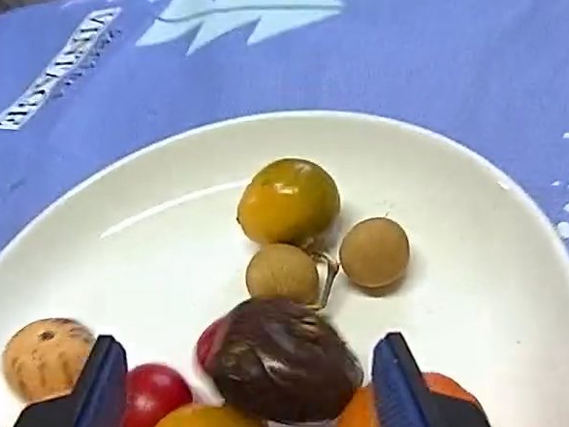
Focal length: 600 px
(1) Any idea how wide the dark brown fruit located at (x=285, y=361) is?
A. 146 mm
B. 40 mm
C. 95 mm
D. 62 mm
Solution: B
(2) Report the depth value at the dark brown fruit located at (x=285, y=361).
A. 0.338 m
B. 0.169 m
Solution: B
